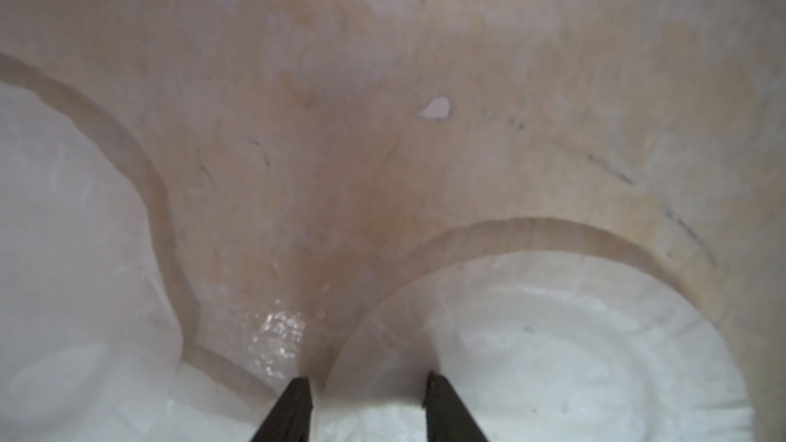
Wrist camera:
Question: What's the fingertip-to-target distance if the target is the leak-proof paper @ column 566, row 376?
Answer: ~5.9 cm

